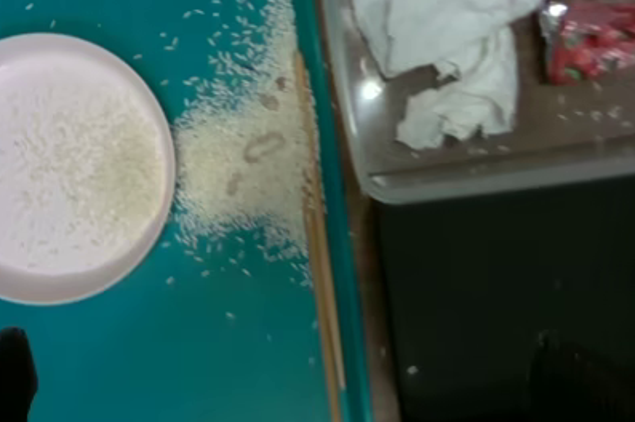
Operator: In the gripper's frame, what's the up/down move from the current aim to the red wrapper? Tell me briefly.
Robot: Target offset 0.3 inches up.
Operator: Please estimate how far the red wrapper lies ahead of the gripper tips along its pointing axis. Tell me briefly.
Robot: Still 11.0 inches.
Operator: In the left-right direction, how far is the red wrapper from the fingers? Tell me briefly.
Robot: Roughly 8.6 inches to the right.
